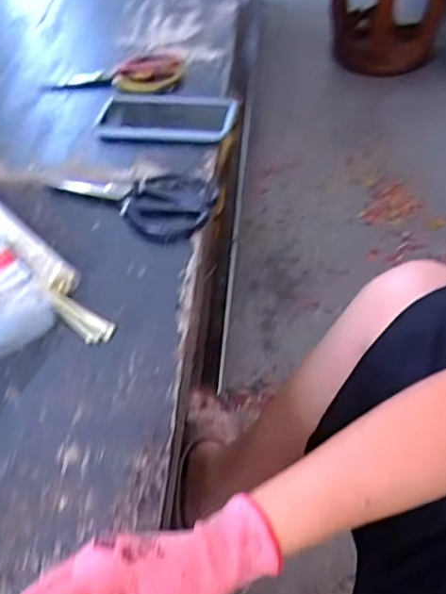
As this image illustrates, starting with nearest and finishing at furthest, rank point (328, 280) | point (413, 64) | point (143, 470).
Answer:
point (143, 470) < point (328, 280) < point (413, 64)

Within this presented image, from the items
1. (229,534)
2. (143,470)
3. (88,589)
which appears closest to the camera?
(88,589)

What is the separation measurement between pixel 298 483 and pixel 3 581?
0.692 ft

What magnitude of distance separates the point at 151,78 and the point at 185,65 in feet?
0.177

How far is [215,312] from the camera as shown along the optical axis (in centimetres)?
103.5

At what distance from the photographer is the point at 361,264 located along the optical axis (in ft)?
4.345

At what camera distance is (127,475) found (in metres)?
0.443

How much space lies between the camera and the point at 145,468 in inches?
17.54

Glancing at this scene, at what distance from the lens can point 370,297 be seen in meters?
0.620

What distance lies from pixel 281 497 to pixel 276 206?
1.112 metres

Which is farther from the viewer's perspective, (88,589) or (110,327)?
(110,327)

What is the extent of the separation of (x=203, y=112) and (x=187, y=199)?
0.605 feet

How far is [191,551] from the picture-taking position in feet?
1.170

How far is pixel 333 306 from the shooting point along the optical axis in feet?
4.167

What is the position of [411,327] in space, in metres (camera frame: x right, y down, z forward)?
(0.178, 0.029, 0.558)

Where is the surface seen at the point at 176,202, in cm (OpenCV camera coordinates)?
(-5.0, -10.2, 63.9)

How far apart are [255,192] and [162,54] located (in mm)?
617

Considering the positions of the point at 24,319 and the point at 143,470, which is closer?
the point at 143,470

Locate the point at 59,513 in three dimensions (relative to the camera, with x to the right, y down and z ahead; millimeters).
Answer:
(-118, 157, 425)

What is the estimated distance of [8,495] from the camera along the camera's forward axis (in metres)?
0.435

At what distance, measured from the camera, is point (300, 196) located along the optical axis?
56.96 inches

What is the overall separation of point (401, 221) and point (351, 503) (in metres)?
1.085

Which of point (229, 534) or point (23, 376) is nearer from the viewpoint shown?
point (229, 534)
